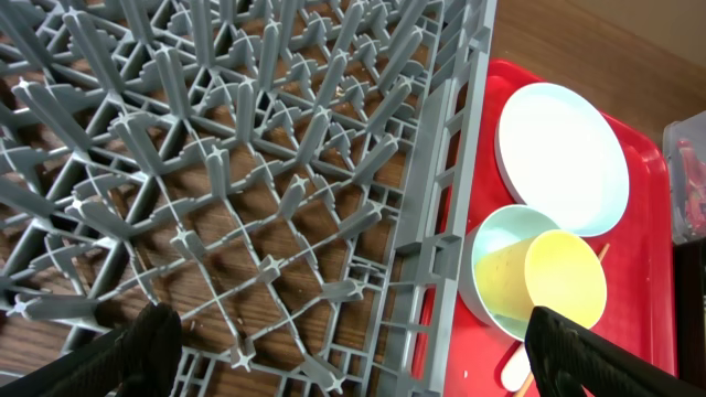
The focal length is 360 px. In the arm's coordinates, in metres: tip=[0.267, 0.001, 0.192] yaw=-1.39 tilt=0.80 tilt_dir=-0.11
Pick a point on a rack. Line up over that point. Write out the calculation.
Rack: at (221, 165)
Where the gripper would land: (276, 315)
Offset right in the image ≈ -0.047 m
Offset up in the image ≈ 0.086 m
Image right, in the arm's axes = (cos(yaw), sin(yaw)) = (cos(-1.39), sin(-1.39)) = (0.180, -0.984)
Image up, in the arm's axes = (-sin(yaw), cos(yaw)) = (0.984, 0.180)
Move = offset right * image right + offset up * image up = -0.047 * (0.180, -0.984) + 0.086 * (0.984, 0.180) = (0.076, 0.062) m
New position = tip + move = (0.267, 0.001) + (0.076, 0.062) = (0.343, 0.063) m
Length of the move = sqrt(0.076^2 + 0.062^2) = 0.098 m
Lined up already (within 0.02 m)? 0.098 >= 0.02, so no
